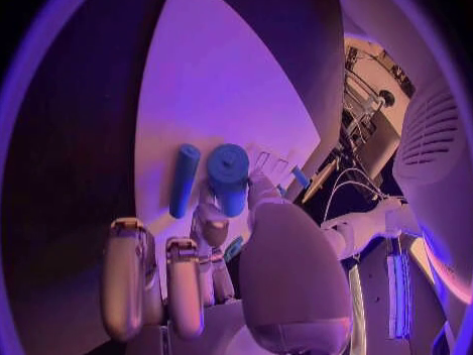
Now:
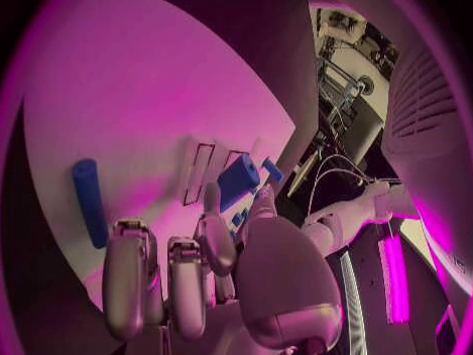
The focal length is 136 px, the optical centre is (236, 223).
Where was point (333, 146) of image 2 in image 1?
[351, 159]
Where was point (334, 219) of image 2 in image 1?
[347, 227]
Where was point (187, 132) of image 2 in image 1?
[251, 140]
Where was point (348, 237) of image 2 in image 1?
[359, 246]
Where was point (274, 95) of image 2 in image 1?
[309, 115]
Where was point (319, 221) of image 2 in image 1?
[333, 228]
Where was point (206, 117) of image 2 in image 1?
[265, 131]
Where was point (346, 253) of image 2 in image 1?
[355, 267]
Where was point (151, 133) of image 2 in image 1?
[231, 136]
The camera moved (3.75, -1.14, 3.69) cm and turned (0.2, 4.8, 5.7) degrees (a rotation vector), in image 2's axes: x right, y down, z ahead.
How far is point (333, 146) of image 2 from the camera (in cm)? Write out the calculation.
Match in image 1: (351, 159)
Lens distortion: too large to triangulate
Depth by eye ≈ 57.3 cm
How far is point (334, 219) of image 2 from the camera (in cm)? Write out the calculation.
Match in image 1: (347, 227)
Lens distortion: too large to triangulate
Depth by eye ≈ 32.9 cm
